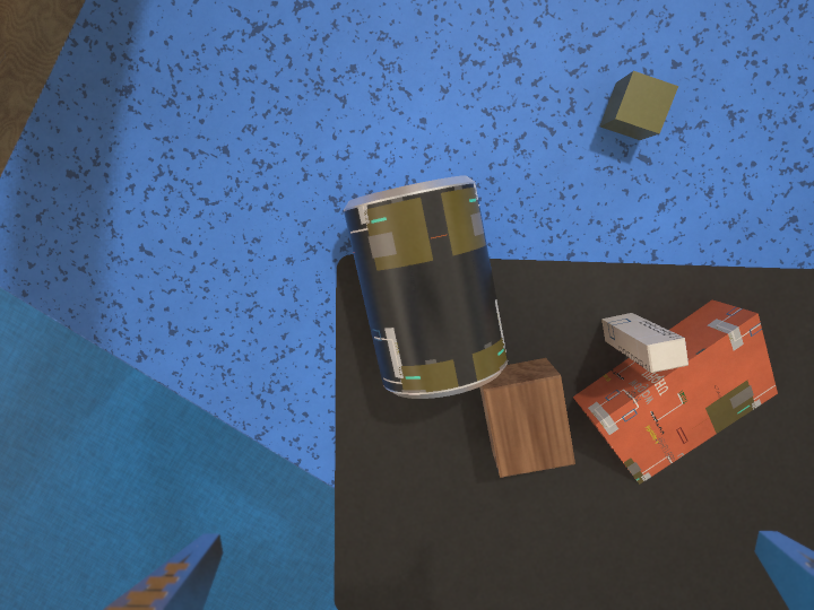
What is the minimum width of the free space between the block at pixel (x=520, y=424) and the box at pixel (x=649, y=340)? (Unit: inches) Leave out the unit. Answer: 1.5
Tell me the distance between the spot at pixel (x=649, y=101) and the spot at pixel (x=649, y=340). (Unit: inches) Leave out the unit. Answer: 5.2
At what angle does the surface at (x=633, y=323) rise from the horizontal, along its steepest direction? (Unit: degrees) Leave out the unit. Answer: 90
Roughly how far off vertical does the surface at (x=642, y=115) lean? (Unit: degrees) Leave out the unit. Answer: 90
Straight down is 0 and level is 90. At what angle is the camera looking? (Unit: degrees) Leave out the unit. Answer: 10
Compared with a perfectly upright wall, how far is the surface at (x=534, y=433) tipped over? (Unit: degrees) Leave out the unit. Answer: 90
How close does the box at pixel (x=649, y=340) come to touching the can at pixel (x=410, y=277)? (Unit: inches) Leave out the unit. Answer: 2.7
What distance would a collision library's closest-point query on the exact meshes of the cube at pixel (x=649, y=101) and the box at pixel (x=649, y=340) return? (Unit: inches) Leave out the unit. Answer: 4.2
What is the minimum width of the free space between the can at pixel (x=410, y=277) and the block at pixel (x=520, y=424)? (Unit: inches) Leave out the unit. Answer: 0.5
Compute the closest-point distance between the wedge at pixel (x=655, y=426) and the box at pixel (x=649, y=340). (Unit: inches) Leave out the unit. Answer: 0.4
